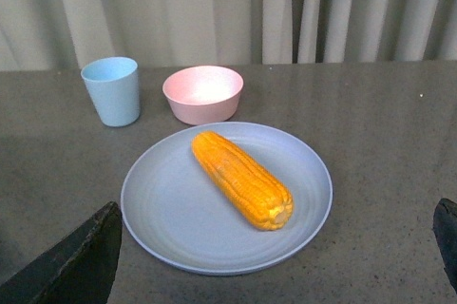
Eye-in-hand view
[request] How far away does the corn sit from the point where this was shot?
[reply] 378 mm
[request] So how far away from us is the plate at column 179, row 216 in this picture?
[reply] 400 mm
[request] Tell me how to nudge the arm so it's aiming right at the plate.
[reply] left by 79 mm; down by 213 mm
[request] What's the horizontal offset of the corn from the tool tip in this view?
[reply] left by 4 mm
